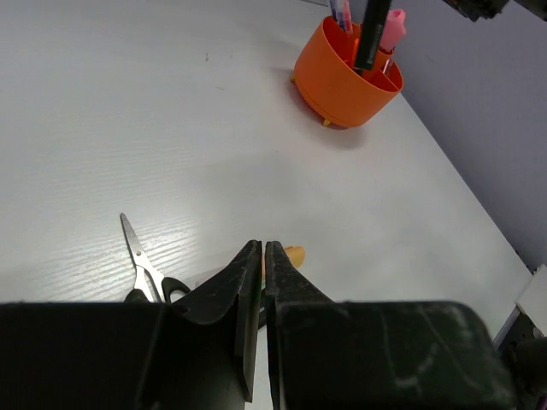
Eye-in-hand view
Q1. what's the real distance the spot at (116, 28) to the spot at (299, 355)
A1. approximately 457 mm

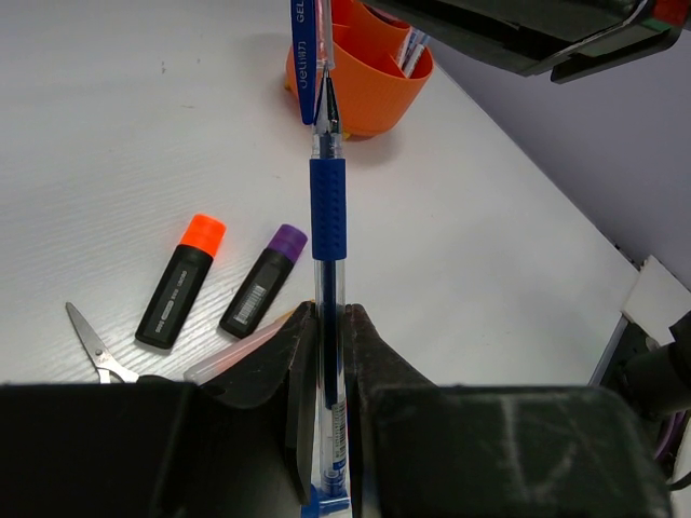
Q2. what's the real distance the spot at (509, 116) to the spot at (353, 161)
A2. approximately 401 mm

